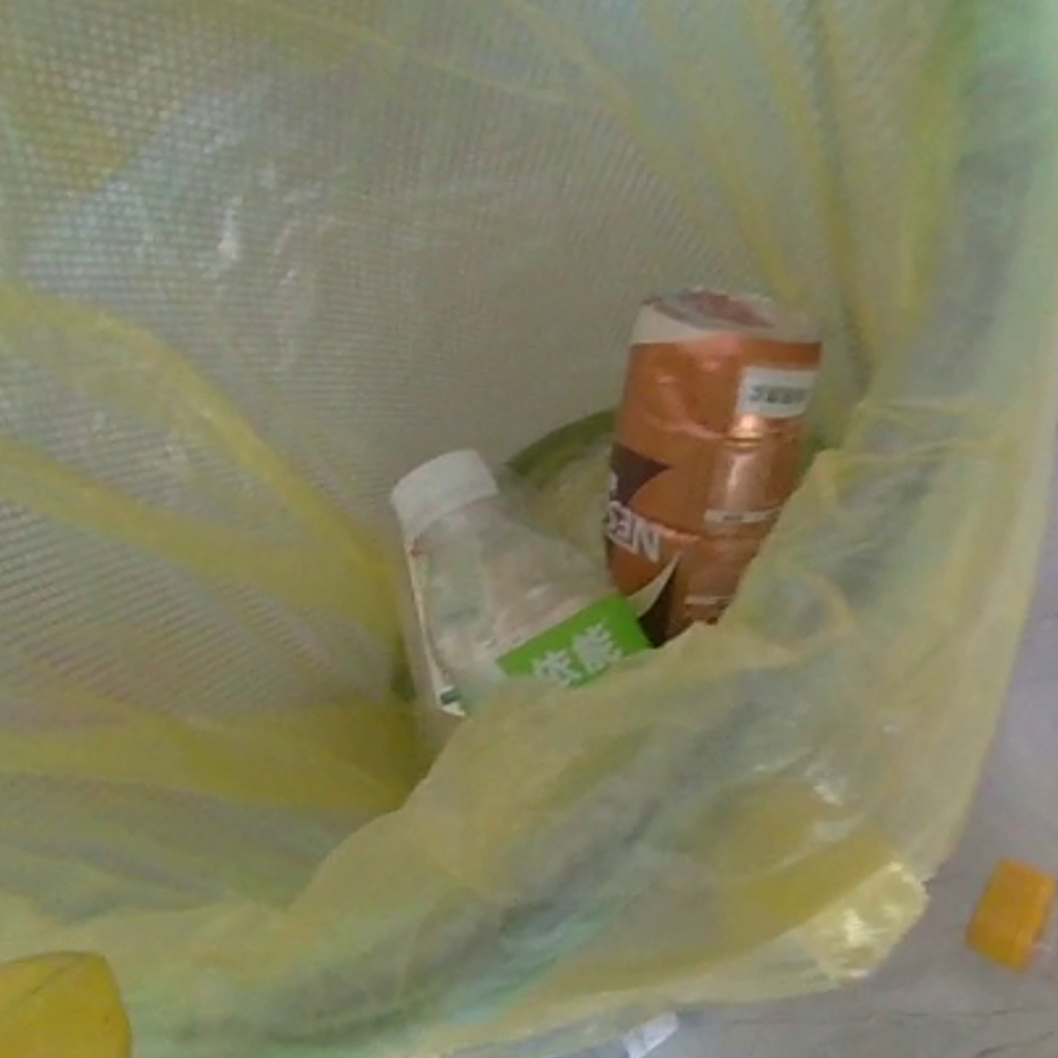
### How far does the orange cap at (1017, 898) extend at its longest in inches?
1.1

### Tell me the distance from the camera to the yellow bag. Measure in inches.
11.4

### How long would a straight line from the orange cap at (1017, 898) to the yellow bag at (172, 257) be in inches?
11.9

